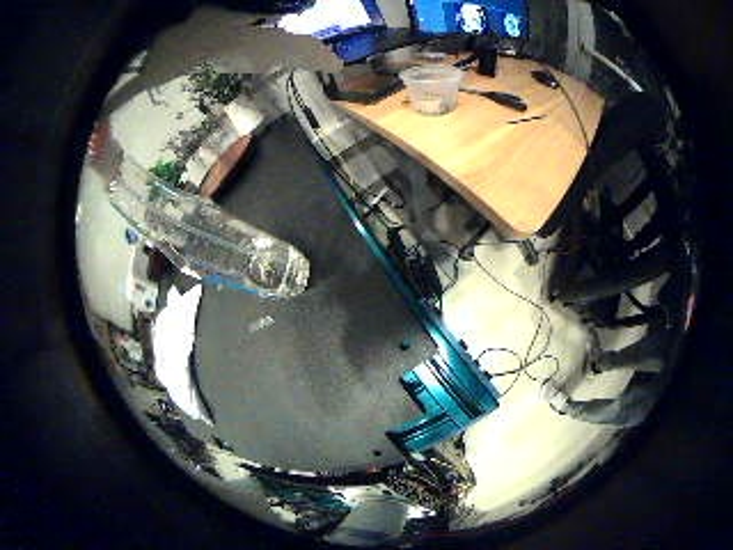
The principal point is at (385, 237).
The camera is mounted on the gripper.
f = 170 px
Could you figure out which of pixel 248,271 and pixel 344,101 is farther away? Pixel 344,101.
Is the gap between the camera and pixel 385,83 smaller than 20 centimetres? No.
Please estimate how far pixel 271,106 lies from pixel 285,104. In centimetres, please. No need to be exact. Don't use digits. Six centimetres.
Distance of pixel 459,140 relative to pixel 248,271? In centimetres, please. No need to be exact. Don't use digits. Thirty-two centimetres.
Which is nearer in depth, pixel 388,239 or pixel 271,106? Pixel 271,106.
